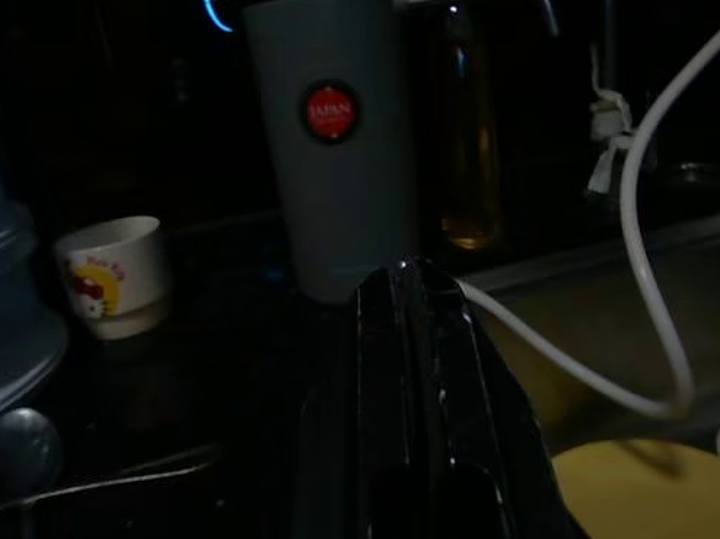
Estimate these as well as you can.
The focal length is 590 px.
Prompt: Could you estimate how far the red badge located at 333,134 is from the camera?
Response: about 0.430 m

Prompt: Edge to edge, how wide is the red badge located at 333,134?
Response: about 0.037 m

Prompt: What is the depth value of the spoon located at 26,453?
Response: about 0.334 m

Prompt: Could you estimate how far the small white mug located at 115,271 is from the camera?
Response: about 0.447 m

